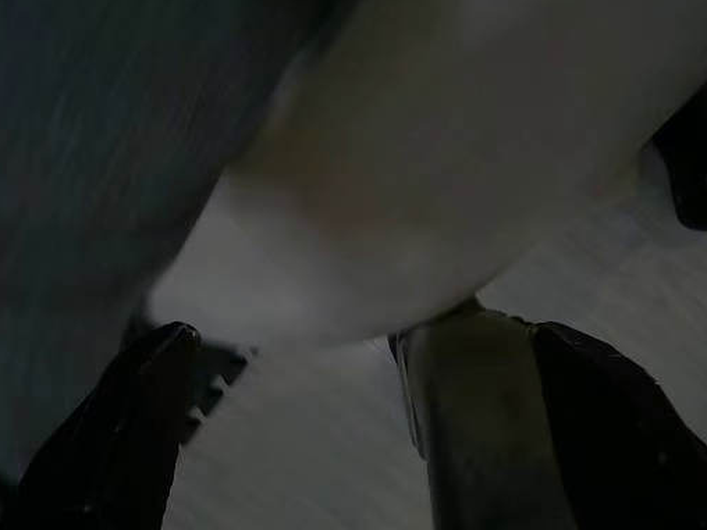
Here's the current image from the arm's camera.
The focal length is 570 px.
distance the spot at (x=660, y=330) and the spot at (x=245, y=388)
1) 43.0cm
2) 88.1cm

1) 43.0cm

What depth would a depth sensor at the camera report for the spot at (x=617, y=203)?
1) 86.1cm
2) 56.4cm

2) 56.4cm

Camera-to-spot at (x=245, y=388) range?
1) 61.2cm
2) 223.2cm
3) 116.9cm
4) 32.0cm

1) 61.2cm

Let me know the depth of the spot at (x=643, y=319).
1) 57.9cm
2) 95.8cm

1) 57.9cm

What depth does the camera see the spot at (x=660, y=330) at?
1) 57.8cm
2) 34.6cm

1) 57.8cm

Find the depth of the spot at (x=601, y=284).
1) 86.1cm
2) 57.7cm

2) 57.7cm

